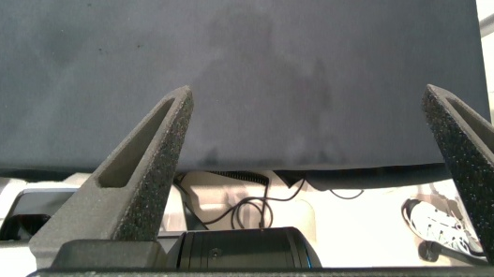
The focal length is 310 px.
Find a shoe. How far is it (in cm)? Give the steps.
Location: (435, 225)
Opposite edges: (437, 241), (451, 216)
Apparent size = √((451 - 437)² + (241 - 216)²) = 29 px
True size ≈ 10.4 cm
Depth = focal length × true size / apparent size = 310 × 10.4 / 29 = 111.2 cm
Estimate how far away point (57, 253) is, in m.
0.060
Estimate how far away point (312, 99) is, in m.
0.301
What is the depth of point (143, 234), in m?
0.081
